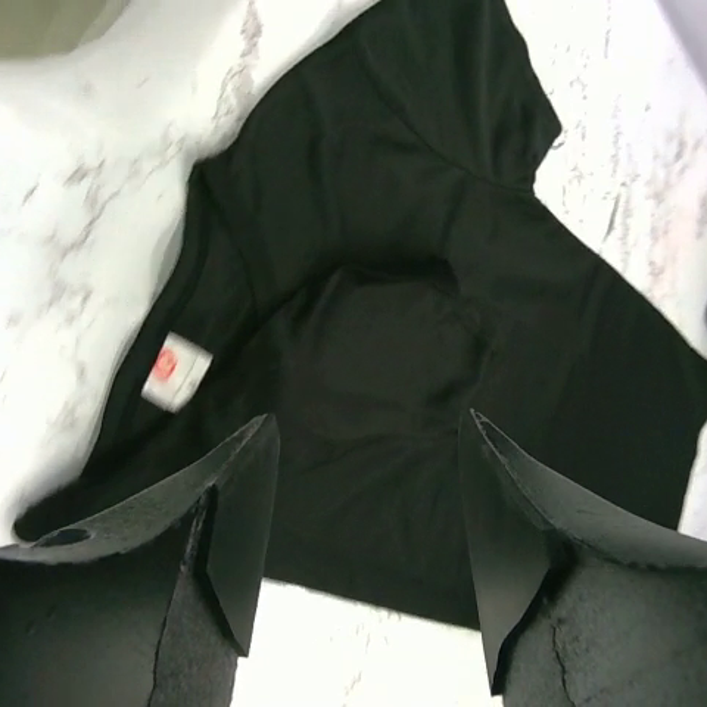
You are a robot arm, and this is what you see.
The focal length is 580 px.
Would the gripper still be short of the small white tag after advancing 7.5 in in the direction it points?
no

Along the line the hand is pointing, how far ahead of the fingertips does the black cloth at (379, 280) lie? Tell me briefly.
About 6.9 in, forward only.

lateral delta fingertips to the small white tag
Tell me briefly.
3.6 in left, roughly.

